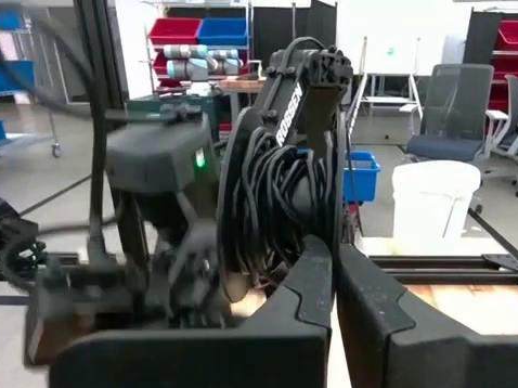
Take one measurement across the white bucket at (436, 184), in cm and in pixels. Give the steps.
Actual span ≈ 37.9 cm
Edges: (395, 202), (471, 200)
Span in the image = √((471 − 395)² + (202 − 200)²) = 76 px
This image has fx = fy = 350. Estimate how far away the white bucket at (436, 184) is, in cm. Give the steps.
Depth = focal length × actual span ÷ span in the image = 350 × 37.9 ÷ 76 = 174.5 cm
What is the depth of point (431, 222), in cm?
174.7
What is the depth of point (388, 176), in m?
3.489
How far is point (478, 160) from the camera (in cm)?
260.6
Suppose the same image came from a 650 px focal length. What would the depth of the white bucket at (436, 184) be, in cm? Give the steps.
Depth = focal length × actual span ÷ span in the image = 650 × 37.9 ÷ 76 = 324.1 cm
